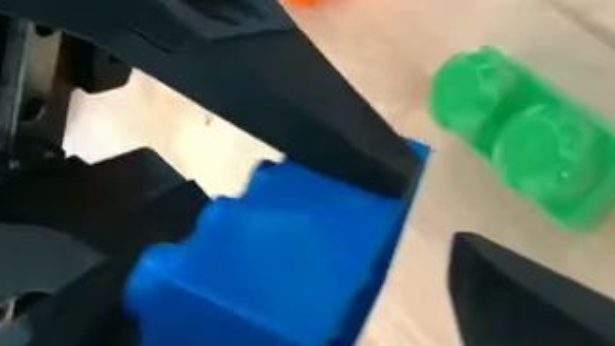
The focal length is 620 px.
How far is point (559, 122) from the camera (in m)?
0.170
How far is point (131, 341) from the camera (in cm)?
8.0
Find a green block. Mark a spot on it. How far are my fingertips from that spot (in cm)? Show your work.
Where the fingertips would meet: pixel (311, 273), depth ≈ 11.0 cm
Green block: pixel (562, 158), depth ≈ 16.8 cm
Ahead = object depth - fingertip depth = 16.8 - 11.0 = 5.8 cm
Right of the fingertips ≈ 7.4 cm
Down from the fingertips ≈ -2.1 cm
Total distance = √(ahead² + right² + down²) = √(5.8² + 7.4² + (-2.1)²) = 9.6 cm
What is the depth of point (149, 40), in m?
0.098
